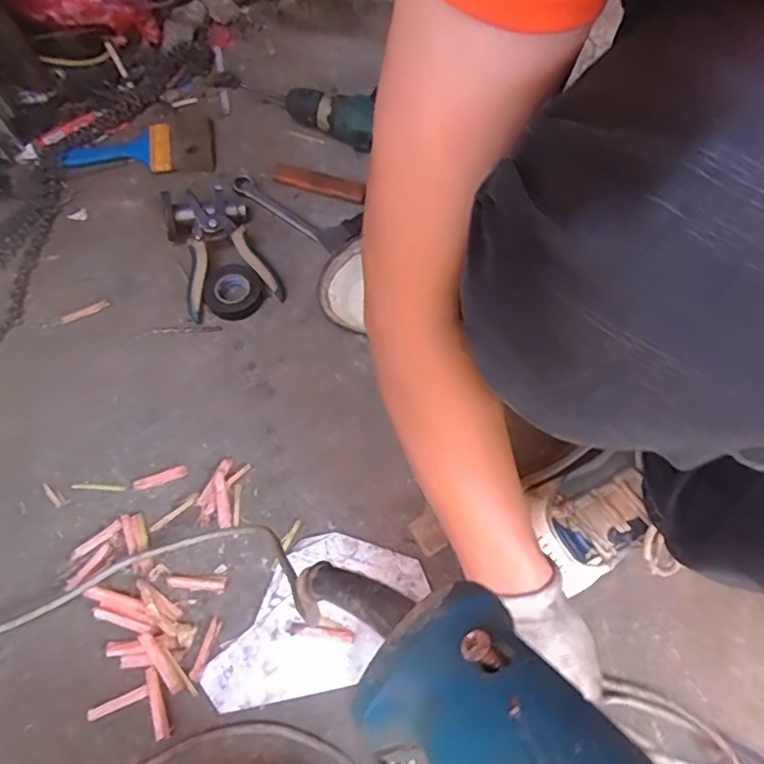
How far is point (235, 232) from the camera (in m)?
0.64
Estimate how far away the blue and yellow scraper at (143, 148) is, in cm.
72.1
